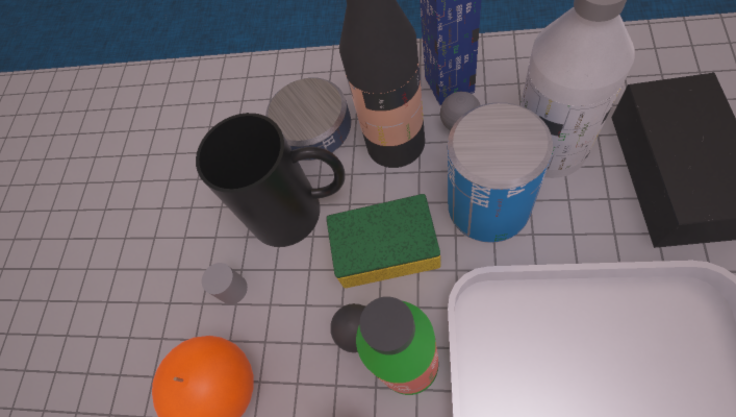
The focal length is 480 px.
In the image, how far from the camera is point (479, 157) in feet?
1.135

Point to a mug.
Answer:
[276,196]

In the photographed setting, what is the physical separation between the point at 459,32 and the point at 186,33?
1.701 m

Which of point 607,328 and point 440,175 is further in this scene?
point 440,175

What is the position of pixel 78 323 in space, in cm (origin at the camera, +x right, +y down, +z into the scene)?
(-28.1, 11.2, 46.0)

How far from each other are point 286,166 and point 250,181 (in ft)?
0.324

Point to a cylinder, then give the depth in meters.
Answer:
[224, 284], 0.416 meters

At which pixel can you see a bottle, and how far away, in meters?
[580, 69], 0.332 meters

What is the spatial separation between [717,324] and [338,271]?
11.70 inches

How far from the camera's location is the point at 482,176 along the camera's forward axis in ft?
1.113

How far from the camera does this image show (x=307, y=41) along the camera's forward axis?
5.677 feet

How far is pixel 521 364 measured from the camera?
38.2cm

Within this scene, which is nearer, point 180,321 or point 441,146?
point 180,321

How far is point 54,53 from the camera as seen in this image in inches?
75.59

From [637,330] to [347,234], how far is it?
0.801 ft

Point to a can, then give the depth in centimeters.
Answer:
(496, 169), 34.0 centimeters

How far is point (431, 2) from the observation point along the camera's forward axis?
0.399 metres

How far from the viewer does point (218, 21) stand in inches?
72.81

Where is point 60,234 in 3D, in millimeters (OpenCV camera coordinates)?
(-329, 27, 509)

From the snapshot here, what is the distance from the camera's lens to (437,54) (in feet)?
1.439
